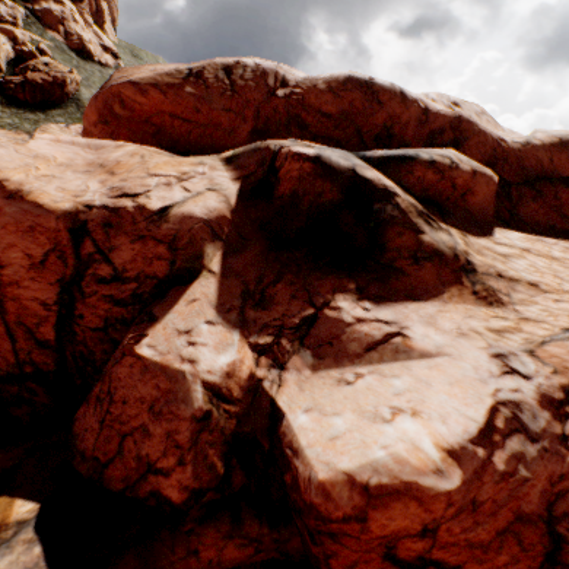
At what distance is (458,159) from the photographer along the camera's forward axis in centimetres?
2114

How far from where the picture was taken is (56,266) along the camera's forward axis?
15.6 meters

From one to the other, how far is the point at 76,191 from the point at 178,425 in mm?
9482

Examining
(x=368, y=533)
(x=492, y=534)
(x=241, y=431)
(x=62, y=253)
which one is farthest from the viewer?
(x=62, y=253)

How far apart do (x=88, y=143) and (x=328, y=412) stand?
1520 centimetres

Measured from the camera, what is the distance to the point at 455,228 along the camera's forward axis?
61.9ft

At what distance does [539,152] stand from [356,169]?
12.8 metres

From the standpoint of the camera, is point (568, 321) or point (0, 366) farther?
point (0, 366)

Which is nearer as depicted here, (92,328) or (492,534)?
(492,534)

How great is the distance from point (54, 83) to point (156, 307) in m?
52.5

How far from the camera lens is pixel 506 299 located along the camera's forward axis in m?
16.1

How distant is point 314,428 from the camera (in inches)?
464

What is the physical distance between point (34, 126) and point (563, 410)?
55453mm

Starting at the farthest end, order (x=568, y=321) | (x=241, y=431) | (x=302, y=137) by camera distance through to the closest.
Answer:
1. (x=302, y=137)
2. (x=568, y=321)
3. (x=241, y=431)

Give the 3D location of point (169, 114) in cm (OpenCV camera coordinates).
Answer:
(-587, -876, 2344)

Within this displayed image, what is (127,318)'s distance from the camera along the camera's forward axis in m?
15.5

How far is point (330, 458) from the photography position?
35.1ft

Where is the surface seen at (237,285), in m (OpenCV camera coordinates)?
(-1.58, -0.02, 15.61)

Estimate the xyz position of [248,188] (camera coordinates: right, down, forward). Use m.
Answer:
(-1.48, -4.00, 19.12)

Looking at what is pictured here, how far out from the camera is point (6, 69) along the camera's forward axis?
184 ft

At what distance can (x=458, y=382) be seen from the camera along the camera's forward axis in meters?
12.4

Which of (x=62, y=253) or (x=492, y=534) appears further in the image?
(x=62, y=253)

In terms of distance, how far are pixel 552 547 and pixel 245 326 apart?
30.1 feet
